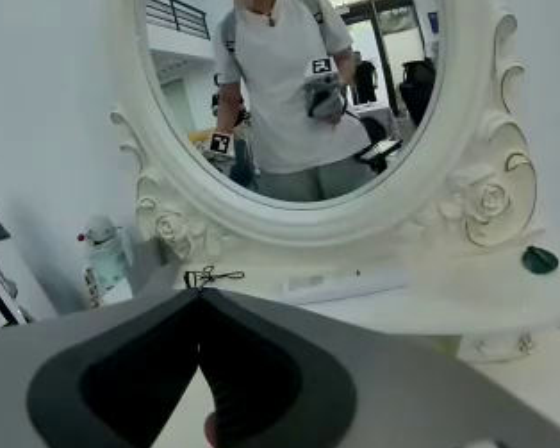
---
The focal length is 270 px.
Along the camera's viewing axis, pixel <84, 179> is forty-eight centimetres out.
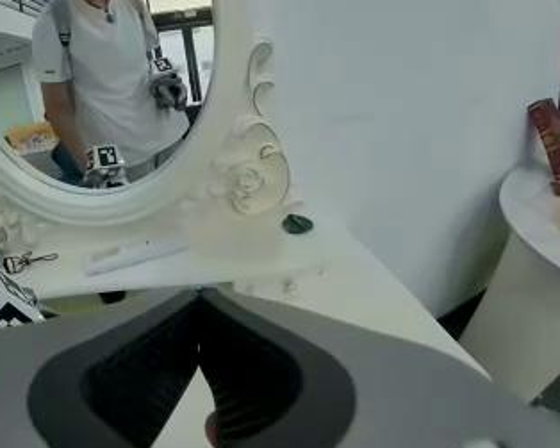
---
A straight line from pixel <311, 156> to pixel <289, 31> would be twenty-three centimetres long.
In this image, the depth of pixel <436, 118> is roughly sixty centimetres.
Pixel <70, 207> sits thirty-seven centimetres from the camera.
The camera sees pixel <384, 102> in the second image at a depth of fifty-two centimetres.
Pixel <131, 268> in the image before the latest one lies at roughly forty-nine centimetres from the camera.
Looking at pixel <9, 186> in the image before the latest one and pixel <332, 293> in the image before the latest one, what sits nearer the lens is pixel <332, 293> in the image before the latest one.
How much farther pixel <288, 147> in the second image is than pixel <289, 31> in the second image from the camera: ten centimetres.
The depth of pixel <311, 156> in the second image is fifty centimetres.
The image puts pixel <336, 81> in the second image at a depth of forty-five centimetres.
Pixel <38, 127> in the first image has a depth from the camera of forty-four centimetres.
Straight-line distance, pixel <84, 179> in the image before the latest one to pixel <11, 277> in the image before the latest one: thirty-six centimetres.
